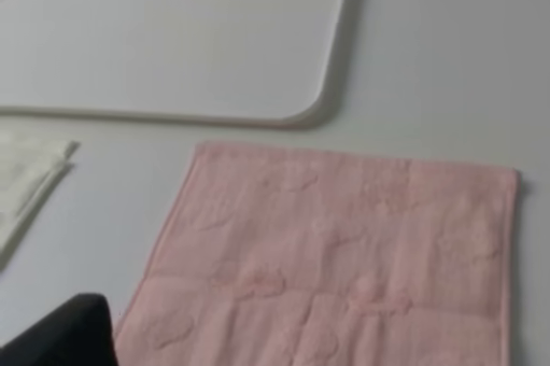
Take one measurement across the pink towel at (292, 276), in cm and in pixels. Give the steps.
Physical span ~ 23.4 cm
Opposite edges: (146, 271), (508, 284)
Span in pixels = sqrt((508 - 146)**2 + (284 - 271)**2) = 362 px
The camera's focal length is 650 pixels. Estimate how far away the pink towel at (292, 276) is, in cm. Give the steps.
Depth = focal length * physical span / span in pixels = 650 * 23.4 / 362 = 42.0 cm
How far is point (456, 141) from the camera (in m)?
0.487
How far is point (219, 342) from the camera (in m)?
0.394
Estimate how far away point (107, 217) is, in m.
0.467
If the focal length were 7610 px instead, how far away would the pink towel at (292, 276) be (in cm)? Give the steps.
Depth = focal length * physical span / span in pixels = 7610 * 23.4 / 362 = 491.9 cm
